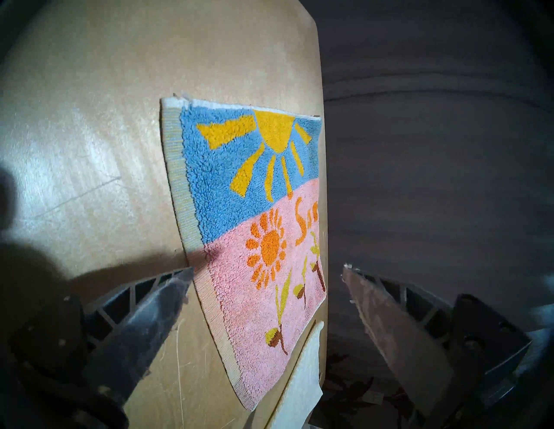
How much more distant than the spot at pixel (351, 196) is the spot at pixel (366, 348)? In cm, please.
23.2 cm

What's the as-the-crow-flies distance from the spot at pixel (373, 310) to the spot at pixel (217, 337)? In cm, please.
15.6 cm

How far is the spot at pixel (183, 209) from me, looking through this camera? In cm, please.
14.3 cm

Is the spot at pixel (368, 269) set back farther from the camera than the spot at pixel (217, 337)? Write 1 for yes and 0 for no.
1

For this image, determine the depth of the spot at pixel (373, 310). In cm, please.
8.2 cm

In the actual world, the spot at pixel (366, 348) is how far from the spot at pixel (351, 196)? In cm, please.
102.4 cm

Depth estimate for the spot at pixel (391, 86), please. In cm, please.
79.2 cm

What is the distance between the spot at pixel (391, 86) and the spot at pixel (183, 209), measured point to point? In cm, please.
100.3 cm

